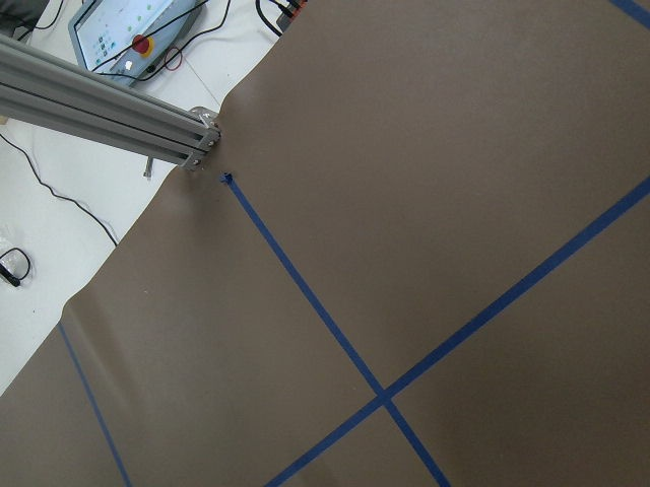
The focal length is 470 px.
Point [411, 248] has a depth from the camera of 18.5 inches.
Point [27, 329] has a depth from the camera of 38.8 inches.
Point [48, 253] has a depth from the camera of 38.1 inches.
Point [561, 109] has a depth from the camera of 16.2 inches.
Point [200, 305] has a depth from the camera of 23.9 inches.
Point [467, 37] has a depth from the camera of 18.0 inches.
